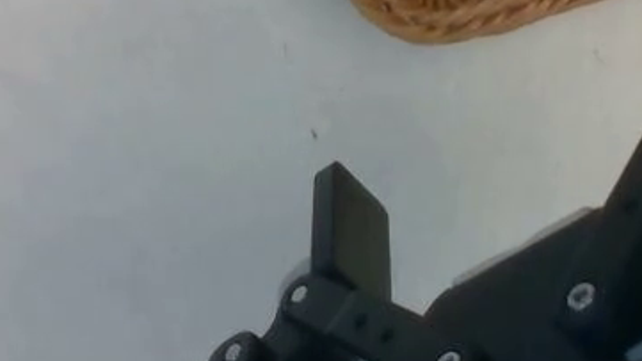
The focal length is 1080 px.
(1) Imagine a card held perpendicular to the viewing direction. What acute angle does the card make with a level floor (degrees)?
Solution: 36
